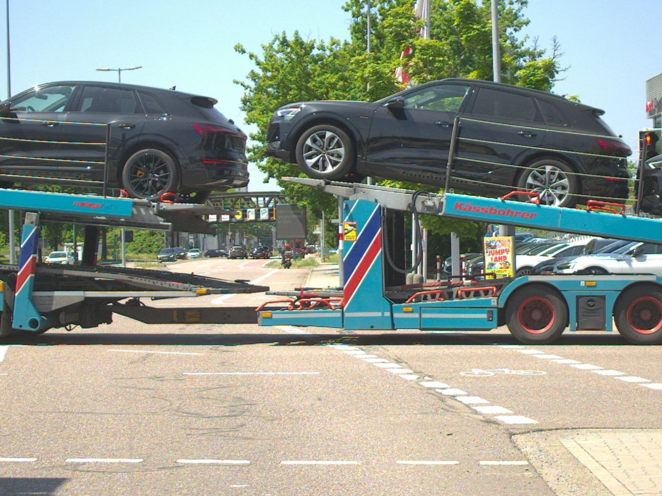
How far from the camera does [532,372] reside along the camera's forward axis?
16748 mm

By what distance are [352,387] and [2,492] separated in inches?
251

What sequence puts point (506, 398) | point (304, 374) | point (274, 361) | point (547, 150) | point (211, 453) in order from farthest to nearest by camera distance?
point (547, 150) > point (274, 361) > point (304, 374) > point (506, 398) > point (211, 453)

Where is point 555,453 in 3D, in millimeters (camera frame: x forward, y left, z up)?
(10925, -1507, -1369)

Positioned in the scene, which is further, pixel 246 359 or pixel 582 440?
pixel 246 359

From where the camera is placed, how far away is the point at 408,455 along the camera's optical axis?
35.3 feet

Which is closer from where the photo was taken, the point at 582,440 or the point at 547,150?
the point at 582,440

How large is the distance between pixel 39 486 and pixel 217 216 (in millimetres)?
14049

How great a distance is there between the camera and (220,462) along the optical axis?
1042cm

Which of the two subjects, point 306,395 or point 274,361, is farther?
point 274,361

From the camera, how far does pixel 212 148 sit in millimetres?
21852

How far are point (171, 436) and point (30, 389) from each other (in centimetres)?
385

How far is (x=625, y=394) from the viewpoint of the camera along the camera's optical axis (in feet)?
48.1

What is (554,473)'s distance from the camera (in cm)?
1012

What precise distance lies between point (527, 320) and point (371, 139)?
309 centimetres

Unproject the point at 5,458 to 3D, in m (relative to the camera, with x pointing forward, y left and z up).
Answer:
(10.72, 2.13, -1.37)

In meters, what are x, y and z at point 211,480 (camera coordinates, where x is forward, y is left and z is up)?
(9.90, 0.73, -1.40)

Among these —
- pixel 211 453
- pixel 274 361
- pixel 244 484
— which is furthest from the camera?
pixel 274 361

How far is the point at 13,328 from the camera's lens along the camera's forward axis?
2184 centimetres

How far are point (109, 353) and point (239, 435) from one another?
8.28m

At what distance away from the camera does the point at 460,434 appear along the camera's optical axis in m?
11.9

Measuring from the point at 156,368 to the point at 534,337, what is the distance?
6.79 meters

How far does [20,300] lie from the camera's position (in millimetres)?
21988
